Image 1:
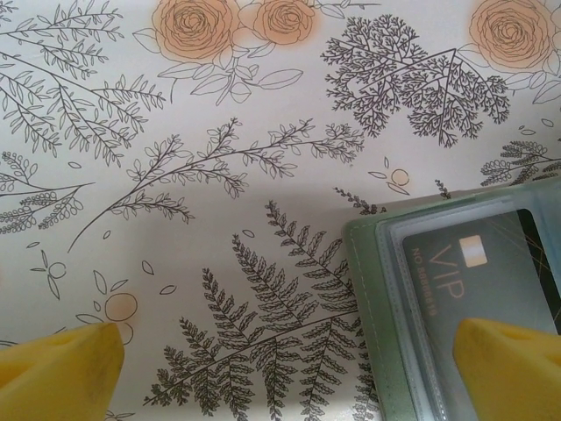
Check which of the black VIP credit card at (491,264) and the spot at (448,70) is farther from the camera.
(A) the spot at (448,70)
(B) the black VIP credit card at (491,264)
A
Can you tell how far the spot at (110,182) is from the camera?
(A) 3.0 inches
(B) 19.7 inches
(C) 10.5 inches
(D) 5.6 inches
D
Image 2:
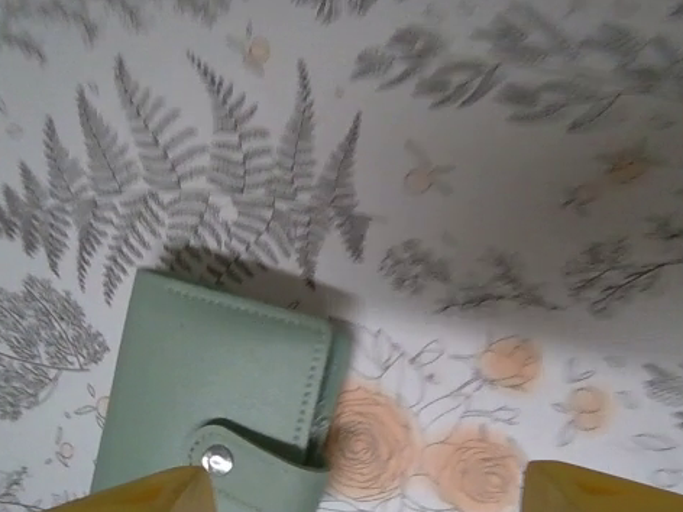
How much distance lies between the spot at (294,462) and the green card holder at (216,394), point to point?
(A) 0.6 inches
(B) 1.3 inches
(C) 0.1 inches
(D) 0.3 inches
B
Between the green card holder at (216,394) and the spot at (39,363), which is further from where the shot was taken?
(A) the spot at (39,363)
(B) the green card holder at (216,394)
A
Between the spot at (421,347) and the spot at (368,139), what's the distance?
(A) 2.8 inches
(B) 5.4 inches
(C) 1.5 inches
A
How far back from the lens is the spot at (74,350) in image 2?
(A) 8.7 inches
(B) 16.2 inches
A
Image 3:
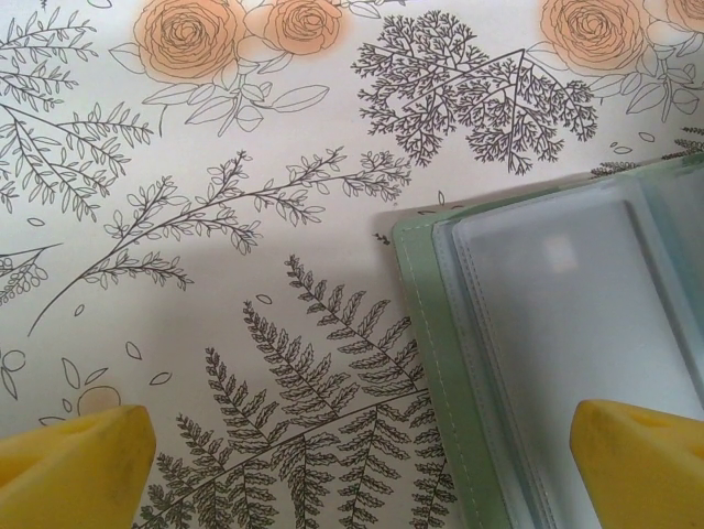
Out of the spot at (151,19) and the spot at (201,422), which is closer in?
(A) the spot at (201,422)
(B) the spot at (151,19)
A
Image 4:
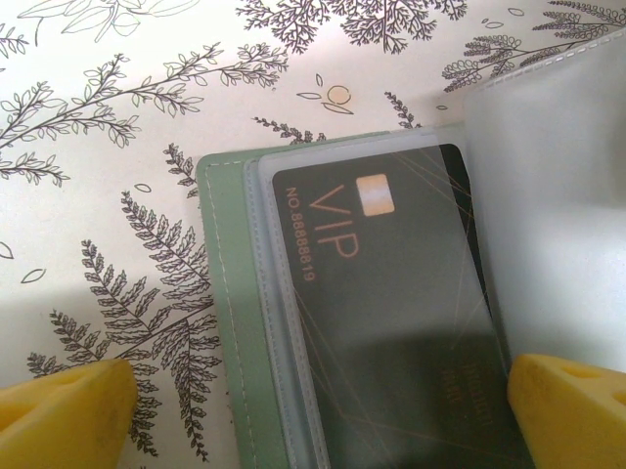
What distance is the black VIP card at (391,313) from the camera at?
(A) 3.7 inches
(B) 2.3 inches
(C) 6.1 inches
A
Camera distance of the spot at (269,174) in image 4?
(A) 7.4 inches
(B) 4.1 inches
B
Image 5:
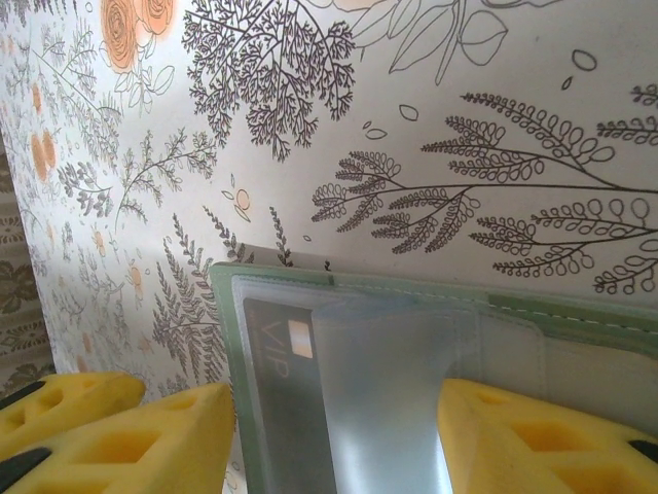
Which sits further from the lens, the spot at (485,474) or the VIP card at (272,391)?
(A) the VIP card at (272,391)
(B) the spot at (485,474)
A
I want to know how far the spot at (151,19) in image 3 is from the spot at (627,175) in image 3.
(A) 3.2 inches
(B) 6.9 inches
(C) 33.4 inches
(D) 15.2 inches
B
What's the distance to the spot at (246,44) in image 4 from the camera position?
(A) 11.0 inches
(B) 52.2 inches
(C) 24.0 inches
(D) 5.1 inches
D
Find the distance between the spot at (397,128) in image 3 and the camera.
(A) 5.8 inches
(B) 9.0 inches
A
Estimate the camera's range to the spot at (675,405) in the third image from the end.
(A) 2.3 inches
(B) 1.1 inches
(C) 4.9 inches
C
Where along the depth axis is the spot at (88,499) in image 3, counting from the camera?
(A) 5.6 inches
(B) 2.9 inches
B
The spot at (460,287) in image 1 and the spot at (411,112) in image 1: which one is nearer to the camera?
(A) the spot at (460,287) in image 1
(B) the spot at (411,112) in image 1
A
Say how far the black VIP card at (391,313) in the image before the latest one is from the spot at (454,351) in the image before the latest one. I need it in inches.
0.7 inches
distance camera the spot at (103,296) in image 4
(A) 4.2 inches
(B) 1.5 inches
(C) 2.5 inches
A
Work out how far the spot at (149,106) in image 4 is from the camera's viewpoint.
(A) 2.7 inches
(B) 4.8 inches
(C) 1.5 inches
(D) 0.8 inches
B
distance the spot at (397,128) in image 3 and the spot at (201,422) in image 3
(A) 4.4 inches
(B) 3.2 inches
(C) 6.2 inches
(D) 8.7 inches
A
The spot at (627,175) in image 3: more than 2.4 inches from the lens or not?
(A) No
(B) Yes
B
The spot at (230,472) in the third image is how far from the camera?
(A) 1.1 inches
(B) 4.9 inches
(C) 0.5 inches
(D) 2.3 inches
B
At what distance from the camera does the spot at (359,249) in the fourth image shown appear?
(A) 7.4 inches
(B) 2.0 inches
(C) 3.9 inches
C
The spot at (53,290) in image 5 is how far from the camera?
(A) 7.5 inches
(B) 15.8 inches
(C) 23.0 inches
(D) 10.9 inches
B
